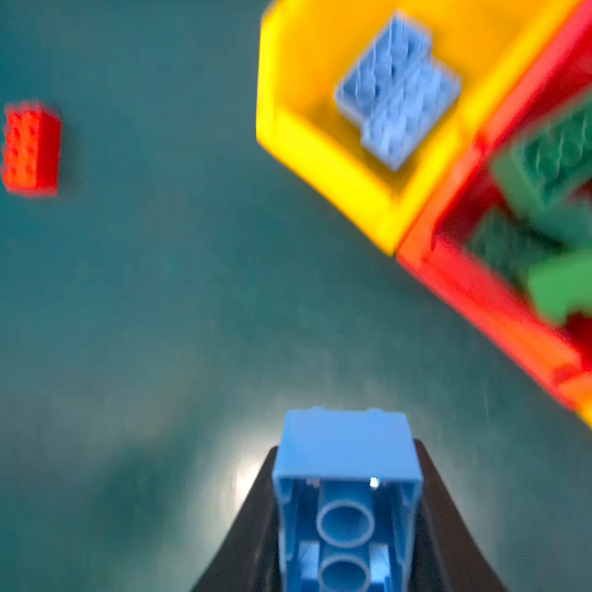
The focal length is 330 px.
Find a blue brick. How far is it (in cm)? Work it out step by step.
Position in the image: (400, 124)
Edge pixels: (390, 94), (431, 128)
Size in pixels = √((431 - 390)² + (128 - 94)²) = 53 px
Physical size ≈ 3.2 cm
Distance = focal length · physical size / size in pixels = 330 · 3.2 / 53 = 19.9 cm
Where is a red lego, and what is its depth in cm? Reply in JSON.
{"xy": [31, 132], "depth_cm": 27.2}
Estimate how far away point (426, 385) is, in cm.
21.7
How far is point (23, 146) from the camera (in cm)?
27.3
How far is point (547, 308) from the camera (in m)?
0.156
